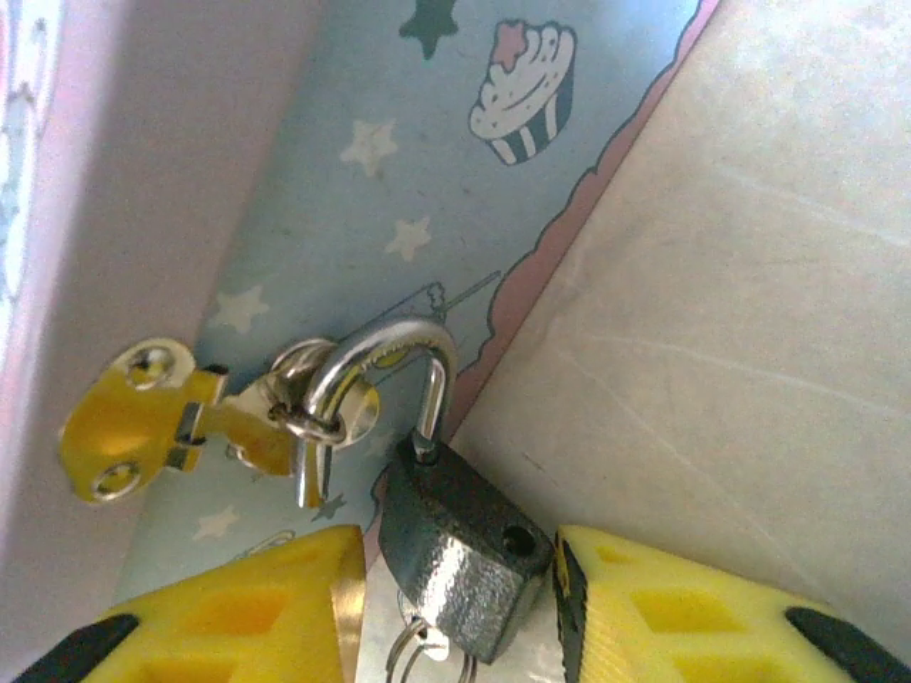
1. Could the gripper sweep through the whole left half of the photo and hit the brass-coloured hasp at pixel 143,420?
yes
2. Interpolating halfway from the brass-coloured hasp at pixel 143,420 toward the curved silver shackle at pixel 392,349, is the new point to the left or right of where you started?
right
